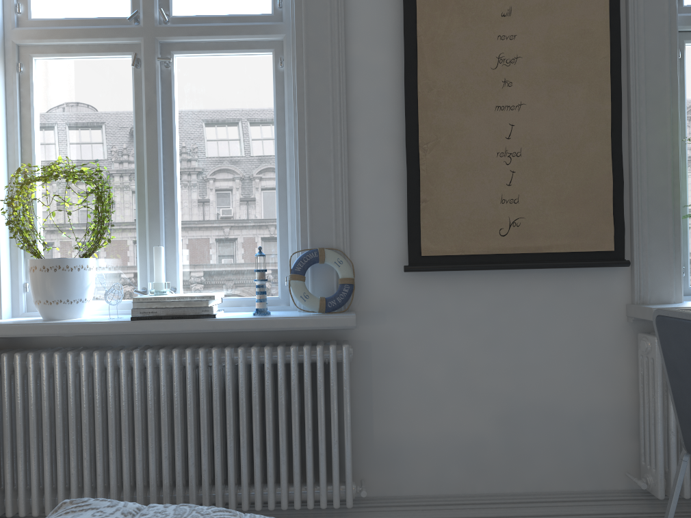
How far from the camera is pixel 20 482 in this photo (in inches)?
78.4

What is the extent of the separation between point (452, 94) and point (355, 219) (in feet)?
1.80

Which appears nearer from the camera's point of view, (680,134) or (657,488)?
(657,488)

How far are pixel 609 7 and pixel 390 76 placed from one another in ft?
2.61

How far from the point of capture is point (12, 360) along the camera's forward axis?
203 cm

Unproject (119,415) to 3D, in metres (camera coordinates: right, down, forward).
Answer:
(-0.76, 0.53, 2.04)

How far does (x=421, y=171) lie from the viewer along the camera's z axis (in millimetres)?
2112

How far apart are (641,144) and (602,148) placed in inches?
5.8

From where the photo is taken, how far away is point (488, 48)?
212 cm

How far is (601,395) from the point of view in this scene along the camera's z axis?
215cm

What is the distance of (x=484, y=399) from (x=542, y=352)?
265 millimetres

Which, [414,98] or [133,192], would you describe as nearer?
[414,98]

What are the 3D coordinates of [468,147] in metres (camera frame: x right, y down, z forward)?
(0.43, -0.39, 2.11)

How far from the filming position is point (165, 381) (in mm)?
1997

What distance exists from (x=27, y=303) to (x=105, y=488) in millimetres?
744

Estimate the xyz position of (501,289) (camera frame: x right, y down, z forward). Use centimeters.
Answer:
(56, 11, 215)

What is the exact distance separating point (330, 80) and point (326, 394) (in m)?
1.11

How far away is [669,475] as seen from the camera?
79.5 inches

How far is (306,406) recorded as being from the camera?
6.56 feet

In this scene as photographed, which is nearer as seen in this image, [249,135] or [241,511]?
[241,511]

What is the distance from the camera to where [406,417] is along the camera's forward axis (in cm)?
215
